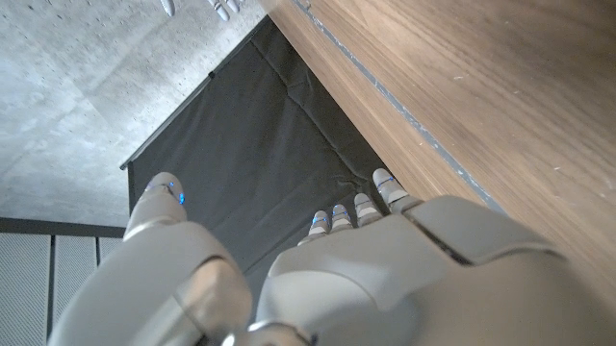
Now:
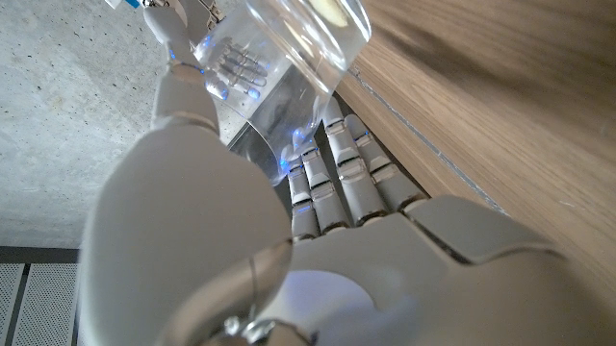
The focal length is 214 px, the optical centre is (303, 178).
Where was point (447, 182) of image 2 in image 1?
[384, 121]
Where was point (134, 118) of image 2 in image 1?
[60, 56]
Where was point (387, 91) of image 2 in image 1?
[333, 19]
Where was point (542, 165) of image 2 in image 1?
[441, 37]
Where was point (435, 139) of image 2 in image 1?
[372, 64]
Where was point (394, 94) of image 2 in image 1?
[338, 20]
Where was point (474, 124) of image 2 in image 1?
[395, 16]
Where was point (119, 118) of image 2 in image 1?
[39, 53]
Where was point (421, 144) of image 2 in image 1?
[363, 81]
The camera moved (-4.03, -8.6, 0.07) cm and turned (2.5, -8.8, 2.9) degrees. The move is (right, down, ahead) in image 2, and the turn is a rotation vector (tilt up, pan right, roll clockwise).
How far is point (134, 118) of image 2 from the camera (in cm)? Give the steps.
Same point in image 1: (60, 56)
Lens distortion: small, but non-square pixels can throw off triangulation
Depth by eye ≈ 86.5 cm
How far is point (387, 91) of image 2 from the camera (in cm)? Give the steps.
Same point in image 1: (333, 19)
Lens distortion: small, but non-square pixels can throw off triangulation
Depth by eye ≈ 30.8 cm
